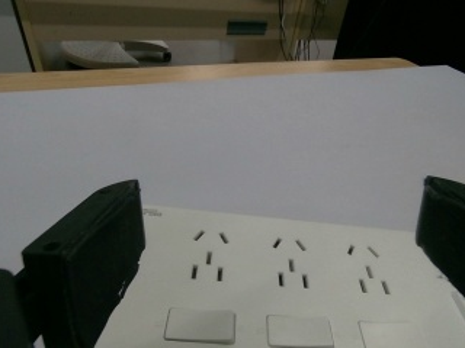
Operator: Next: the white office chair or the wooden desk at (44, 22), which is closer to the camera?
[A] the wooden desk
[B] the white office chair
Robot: [A] the wooden desk
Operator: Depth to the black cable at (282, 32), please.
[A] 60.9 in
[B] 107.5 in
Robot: [A] 60.9 in
